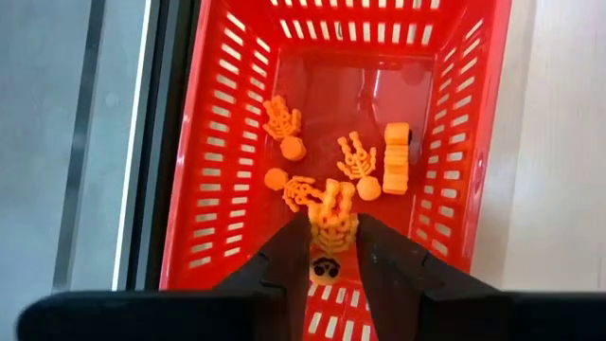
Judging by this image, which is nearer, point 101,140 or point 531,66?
point 531,66

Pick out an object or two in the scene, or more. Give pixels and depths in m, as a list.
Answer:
- orange skeleton (330, 227): 0.101 m

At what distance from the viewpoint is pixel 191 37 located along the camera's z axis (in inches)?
7.13

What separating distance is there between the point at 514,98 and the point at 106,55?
3.882 feet

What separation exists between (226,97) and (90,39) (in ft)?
3.89

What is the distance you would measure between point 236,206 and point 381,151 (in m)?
0.08

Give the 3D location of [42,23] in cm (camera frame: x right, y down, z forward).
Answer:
(-88.0, -50.1, 101.4)

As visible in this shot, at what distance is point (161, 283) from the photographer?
126mm

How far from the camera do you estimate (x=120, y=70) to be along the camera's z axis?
38.71 inches

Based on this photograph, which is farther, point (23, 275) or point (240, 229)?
point (23, 275)

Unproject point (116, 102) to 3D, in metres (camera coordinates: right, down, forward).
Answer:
(-0.614, -0.229, 0.989)

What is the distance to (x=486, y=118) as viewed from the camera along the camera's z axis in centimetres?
9.8

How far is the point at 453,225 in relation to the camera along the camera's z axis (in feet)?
0.36

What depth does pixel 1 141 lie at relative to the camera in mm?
1059

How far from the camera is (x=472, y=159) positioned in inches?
3.95

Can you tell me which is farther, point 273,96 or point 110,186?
point 110,186

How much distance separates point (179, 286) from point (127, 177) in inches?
3.47

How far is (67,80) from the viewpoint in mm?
1013
